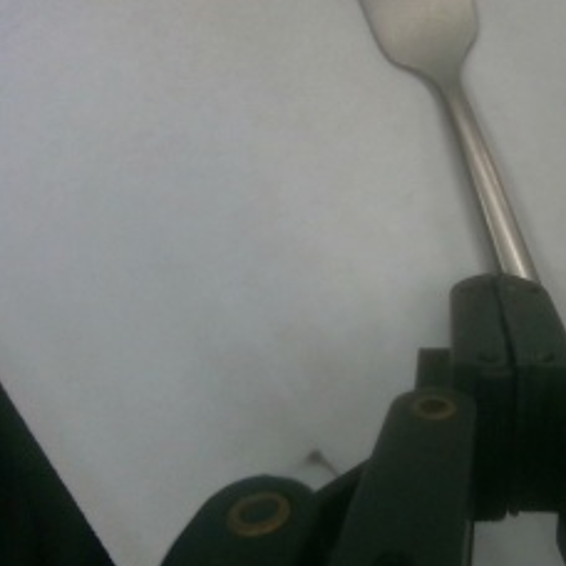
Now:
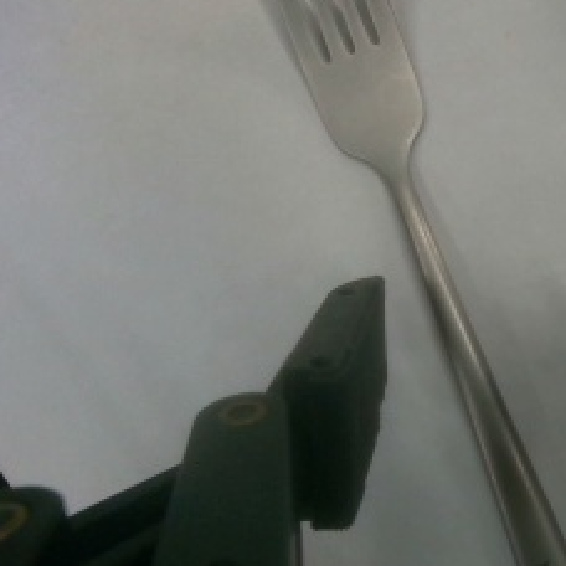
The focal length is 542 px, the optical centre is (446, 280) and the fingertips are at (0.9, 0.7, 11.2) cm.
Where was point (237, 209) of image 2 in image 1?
[280, 124]
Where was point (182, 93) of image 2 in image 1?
[225, 6]
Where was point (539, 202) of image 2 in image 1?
out of view
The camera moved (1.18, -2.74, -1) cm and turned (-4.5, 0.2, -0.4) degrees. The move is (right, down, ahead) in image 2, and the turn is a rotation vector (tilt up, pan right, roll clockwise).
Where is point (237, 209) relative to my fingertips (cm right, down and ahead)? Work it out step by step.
In image 1: (280, 124)
Lens distortion: small
With the camera's turn undone = (280, 124) rotated by (4.5, -0.2, 0.4) degrees = (275, 75)
Shift in y = 75 − 209 = -134 px
Pixels from centre = 75 − 280 = -205 px
Depth = (focal length × move down − pixels from centre × move ahead) ÷ shift = (542 × (-2.74) − (-205) × (-1)) ÷ (-134) = (-1485.08 − 205) ÷ (-134) = -1690.08 ÷ (-134) = 12.6 cm
Right of the camera = (x − centre x) × depth ÷ focal length = (237 − 446) × 12.6 ÷ 542 = -4.9 cm
Down from the camera = (y − centre y) × depth ÷ focal length = (209 − 280) × 12.6 ÷ 542 = -1.7 cm
From the fingertips = (right, down, depth) − fingertips = (-4.9, -1.7, 12.6) − (0.9, 0.7, 11.2) = (-5.8, -2.4, 1.4) cm
Between the fingers? no
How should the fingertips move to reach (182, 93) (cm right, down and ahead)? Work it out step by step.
In image 1: (225, 6)
Lens distortion: small
With the camera's turn undone = (225, 6) rotated by (4.5, -0.2, 0.4) degrees = (215, -52)
Shift in y = -52 − 93 = -145 px
Pixels from centre = -52 − 280 = -332 px
Depth = (focal length × move down − pixels from centre × move ahead) ÷ shift = (542 × (-2.74) − (-332) × (-1)) ÷ (-145) = (-1485.08 − 332) ÷ (-145) = -1817.08 ÷ (-145) = 12.5 cm
Right of the camera = (x − centre x) × depth ÷ focal length = (182 − 446) × 12.5 ÷ 542 = -6.1 cm
Down from the camera = (y − centre y) × depth ÷ focal length = (93 − 280) × 12.5 ÷ 542 = -4.3 cm
From the fingertips = (right, down, depth) − fingertips = (-6.1, -4.3, 12.5) − (0.9, 0.7, 11.2) = (-7.0, -5.0, 1.3) cm
Between the fingers? no
